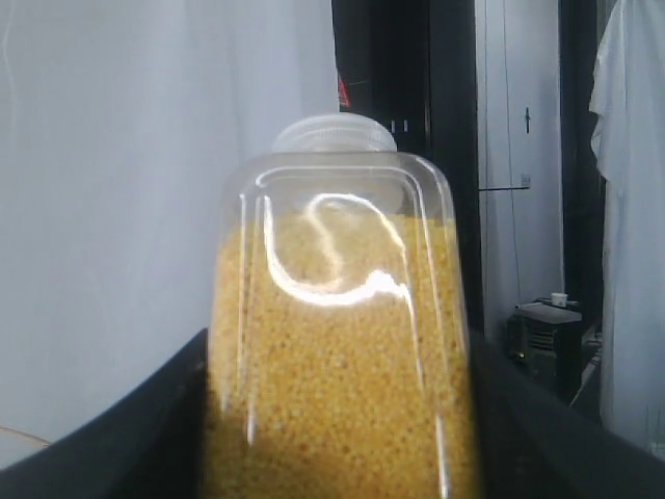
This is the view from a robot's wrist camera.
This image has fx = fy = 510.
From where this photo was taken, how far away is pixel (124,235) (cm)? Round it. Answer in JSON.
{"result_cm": 52}
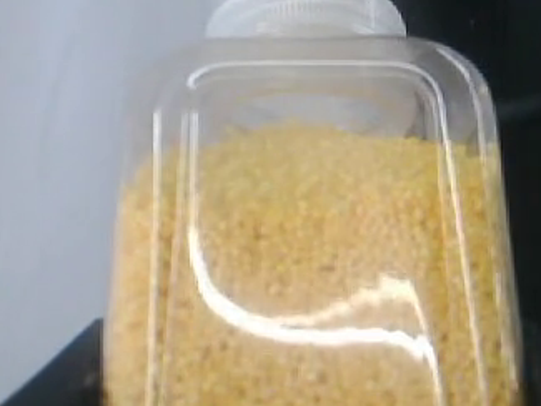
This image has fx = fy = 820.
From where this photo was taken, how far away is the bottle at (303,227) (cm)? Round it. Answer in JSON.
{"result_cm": 10}
